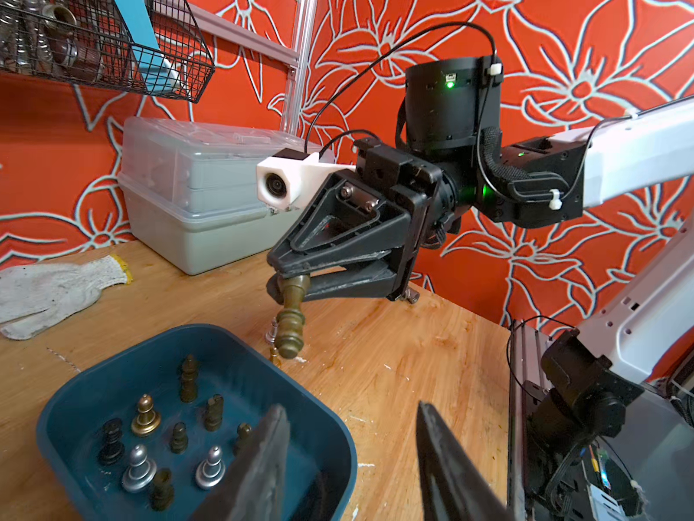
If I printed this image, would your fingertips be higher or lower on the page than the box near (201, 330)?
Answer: lower
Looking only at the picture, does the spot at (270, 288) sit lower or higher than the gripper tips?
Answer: higher
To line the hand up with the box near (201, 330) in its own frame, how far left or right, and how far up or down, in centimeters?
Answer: 17.1 centimeters to the left / 14.3 centimeters down
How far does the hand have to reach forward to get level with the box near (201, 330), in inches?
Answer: ~8.0 inches
